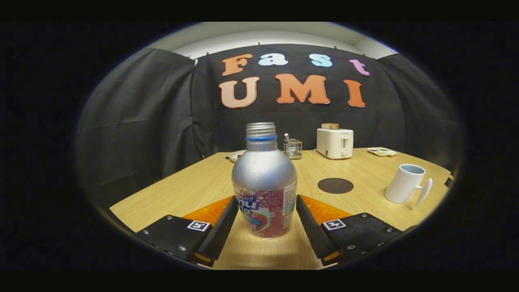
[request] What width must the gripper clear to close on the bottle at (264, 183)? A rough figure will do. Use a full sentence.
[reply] The real width of the bottle at (264, 183) is roughly 67mm.
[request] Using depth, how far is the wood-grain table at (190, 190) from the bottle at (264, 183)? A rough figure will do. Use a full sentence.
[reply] The wood-grain table at (190, 190) and the bottle at (264, 183) sit about 303mm from each other.
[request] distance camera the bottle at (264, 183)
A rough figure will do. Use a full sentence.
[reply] The distance from the camera to the bottle at (264, 183) is 118mm.
